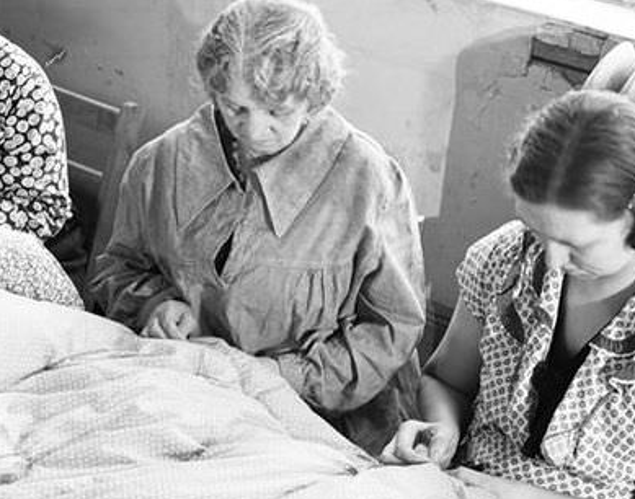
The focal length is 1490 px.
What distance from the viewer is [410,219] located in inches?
103

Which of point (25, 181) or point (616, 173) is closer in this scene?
point (616, 173)

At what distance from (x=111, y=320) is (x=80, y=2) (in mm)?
1891

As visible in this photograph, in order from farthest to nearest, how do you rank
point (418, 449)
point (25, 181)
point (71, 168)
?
point (71, 168) → point (25, 181) → point (418, 449)

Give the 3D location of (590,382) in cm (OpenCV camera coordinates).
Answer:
(40, 20, 221)

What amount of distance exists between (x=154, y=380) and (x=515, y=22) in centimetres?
158

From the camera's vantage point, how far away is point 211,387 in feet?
7.40

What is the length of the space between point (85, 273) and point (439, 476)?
1.51m

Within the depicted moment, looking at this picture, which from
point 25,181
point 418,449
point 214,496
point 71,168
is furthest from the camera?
point 71,168

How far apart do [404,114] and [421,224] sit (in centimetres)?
29

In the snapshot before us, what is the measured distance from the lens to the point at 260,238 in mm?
2568

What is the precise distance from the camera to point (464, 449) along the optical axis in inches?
98.5

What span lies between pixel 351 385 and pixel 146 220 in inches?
19.1

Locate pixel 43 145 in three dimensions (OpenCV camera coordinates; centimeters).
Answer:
(-58, -22, 312)

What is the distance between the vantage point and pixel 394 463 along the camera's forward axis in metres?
2.24

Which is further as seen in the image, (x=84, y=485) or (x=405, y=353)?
(x=405, y=353)

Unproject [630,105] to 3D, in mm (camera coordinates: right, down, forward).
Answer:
(429, -197, 2076)

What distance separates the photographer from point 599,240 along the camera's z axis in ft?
6.71

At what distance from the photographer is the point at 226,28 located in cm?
239

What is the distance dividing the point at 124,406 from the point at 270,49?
24.6 inches

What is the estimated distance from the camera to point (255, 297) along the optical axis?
2589mm

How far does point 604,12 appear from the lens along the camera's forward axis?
346 cm

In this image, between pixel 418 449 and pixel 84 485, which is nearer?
pixel 84 485
